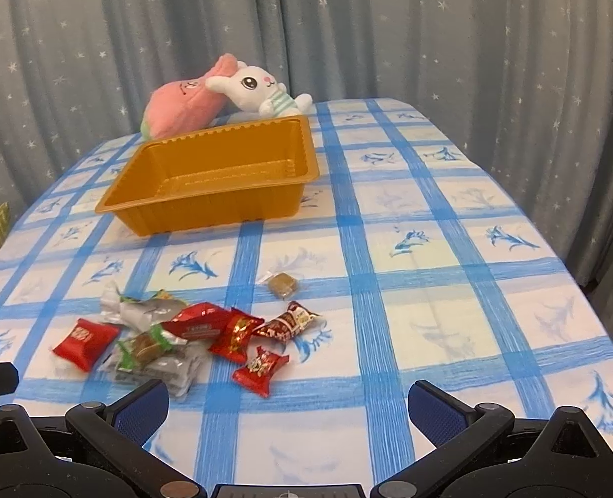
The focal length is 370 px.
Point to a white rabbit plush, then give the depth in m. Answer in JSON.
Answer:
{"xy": [254, 90], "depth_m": 0.623}

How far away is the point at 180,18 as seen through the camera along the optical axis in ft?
2.594

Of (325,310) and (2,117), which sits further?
(2,117)

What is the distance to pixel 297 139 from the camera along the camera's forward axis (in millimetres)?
538

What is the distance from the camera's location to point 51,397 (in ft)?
0.830

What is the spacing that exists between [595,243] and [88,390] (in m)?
1.580

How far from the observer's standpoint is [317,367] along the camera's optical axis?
268 millimetres

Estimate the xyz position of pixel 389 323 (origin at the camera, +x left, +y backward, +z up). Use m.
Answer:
(-0.069, -0.296, -0.060)

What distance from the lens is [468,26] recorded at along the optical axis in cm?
75.0

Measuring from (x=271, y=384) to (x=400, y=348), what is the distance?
10.2 cm

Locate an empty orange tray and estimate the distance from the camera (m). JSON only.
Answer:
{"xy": [210, 216], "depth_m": 0.431}

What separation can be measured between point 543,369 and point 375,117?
24.24 inches

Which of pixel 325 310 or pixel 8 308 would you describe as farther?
pixel 8 308

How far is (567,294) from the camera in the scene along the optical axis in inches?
11.53

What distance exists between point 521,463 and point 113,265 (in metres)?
0.446

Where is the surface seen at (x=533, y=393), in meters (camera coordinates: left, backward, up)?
(-0.169, -0.221, -0.100)

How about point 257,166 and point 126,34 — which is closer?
point 257,166

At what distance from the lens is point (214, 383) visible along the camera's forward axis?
262mm

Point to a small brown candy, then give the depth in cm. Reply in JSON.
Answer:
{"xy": [282, 284], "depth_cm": 33.3}

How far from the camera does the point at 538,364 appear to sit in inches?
9.47
